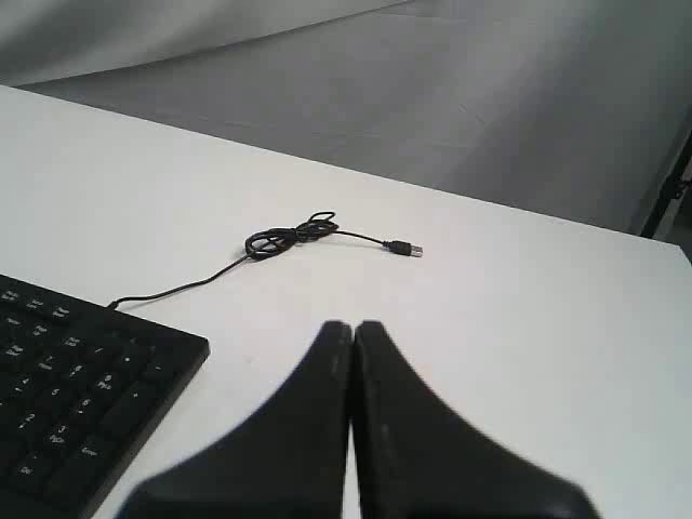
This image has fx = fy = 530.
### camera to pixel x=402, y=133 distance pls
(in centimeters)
99.3 centimeters.

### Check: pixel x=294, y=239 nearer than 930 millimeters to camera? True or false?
True.

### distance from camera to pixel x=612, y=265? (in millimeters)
559 millimeters.

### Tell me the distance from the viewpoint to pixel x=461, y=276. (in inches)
19.5 inches.

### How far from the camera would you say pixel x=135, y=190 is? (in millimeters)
536 millimeters.

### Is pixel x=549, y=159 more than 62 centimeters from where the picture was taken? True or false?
True.

